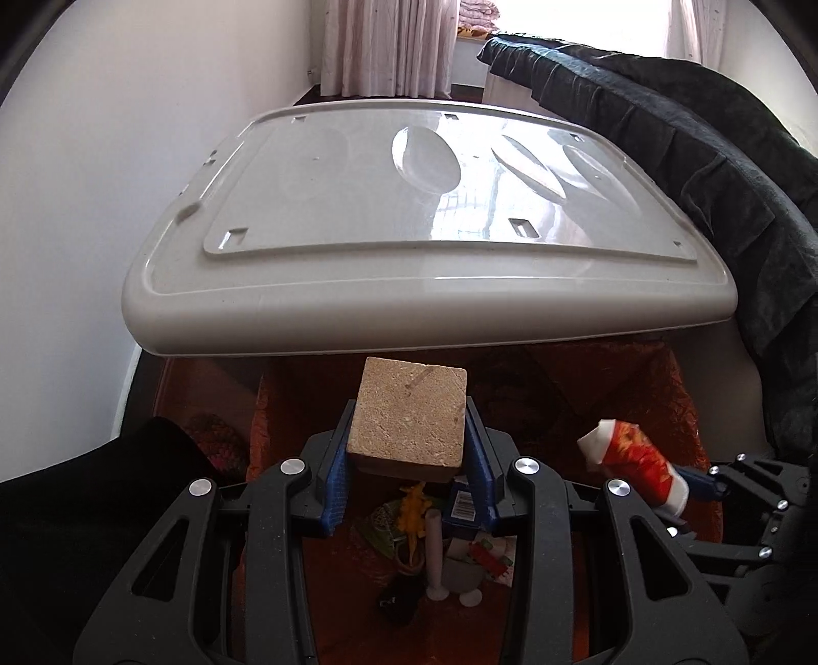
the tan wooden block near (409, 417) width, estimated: 0.034 m.
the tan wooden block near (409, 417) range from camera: 0.094 m.
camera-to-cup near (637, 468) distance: 0.119 m.
